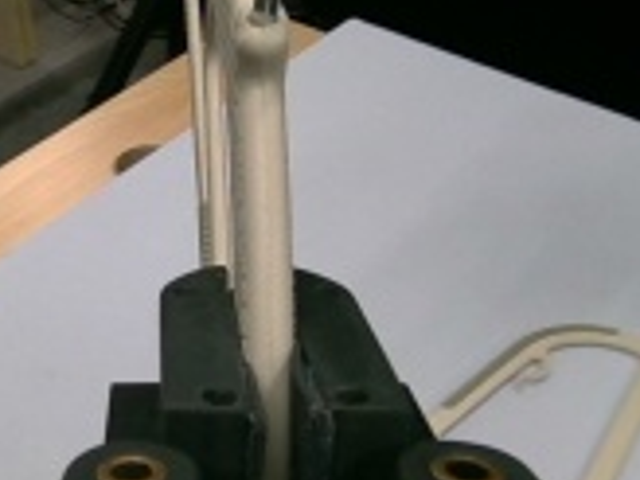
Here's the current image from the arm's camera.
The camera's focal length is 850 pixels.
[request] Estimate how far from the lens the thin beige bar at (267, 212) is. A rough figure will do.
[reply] Along the camera's viewing axis, the thin beige bar at (267, 212) is 0.09 metres out.
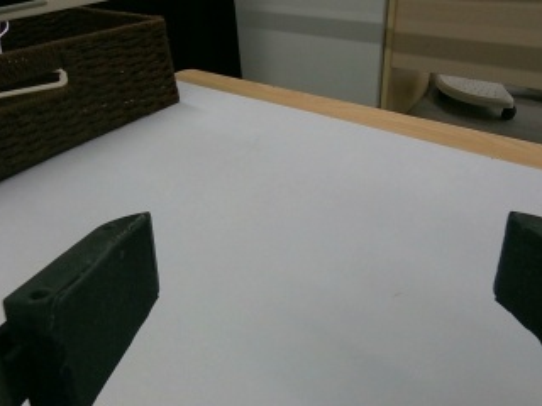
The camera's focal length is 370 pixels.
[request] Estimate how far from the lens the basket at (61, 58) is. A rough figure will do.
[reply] Along the camera's viewing axis, the basket at (61, 58) is 0.43 metres out.
